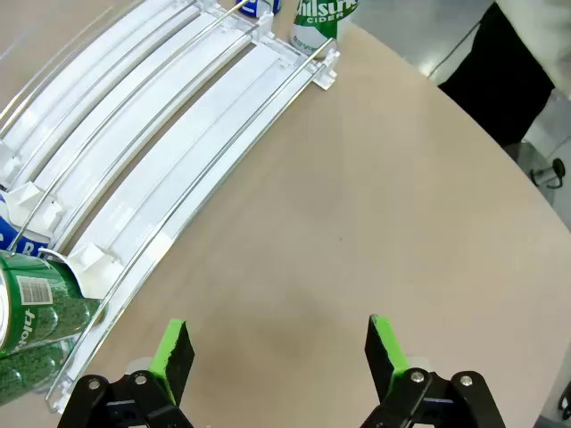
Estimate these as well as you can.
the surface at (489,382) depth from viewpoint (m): 0.269
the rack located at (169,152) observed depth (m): 0.253
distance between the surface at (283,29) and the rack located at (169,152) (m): 0.180
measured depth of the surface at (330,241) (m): 0.268
